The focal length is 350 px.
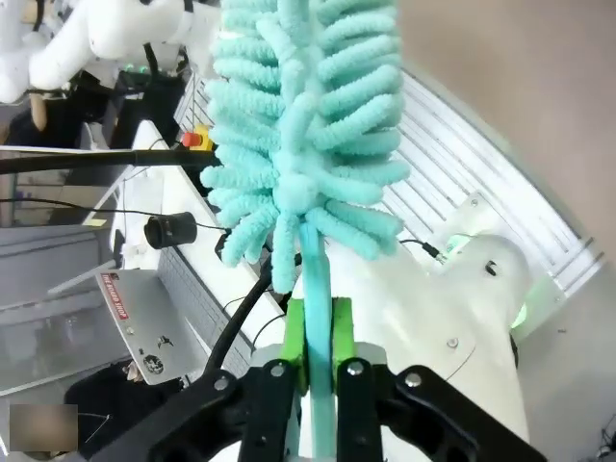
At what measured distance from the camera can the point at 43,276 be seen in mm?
2752

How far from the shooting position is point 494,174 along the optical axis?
1.368 feet

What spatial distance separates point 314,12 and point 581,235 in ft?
1.423

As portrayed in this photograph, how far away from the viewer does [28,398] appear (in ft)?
6.306

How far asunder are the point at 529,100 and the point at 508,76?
0.151 feet

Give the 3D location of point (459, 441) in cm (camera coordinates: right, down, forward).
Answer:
(3.9, 5.3, 7.4)

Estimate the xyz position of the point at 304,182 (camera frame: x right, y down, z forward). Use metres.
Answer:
(-0.001, -0.016, 0.102)

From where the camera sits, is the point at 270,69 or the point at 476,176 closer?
the point at 270,69

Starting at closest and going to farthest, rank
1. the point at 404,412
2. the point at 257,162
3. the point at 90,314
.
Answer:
the point at 404,412 → the point at 257,162 → the point at 90,314

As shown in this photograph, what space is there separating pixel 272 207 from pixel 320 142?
26 mm

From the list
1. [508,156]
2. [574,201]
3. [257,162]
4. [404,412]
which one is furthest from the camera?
[508,156]

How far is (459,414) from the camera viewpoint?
0.258 feet

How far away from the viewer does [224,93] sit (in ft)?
0.347

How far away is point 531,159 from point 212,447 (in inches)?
18.41

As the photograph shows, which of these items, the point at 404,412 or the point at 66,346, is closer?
the point at 404,412

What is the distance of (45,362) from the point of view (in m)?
2.248

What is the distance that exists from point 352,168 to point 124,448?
10.5cm

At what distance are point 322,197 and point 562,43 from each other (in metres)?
0.488

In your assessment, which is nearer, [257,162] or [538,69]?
[257,162]

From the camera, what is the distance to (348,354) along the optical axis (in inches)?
4.34

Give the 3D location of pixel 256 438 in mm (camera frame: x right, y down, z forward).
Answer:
(-13, 49, 75)

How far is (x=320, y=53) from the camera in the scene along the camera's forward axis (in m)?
0.102

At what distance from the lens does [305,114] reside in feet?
0.321
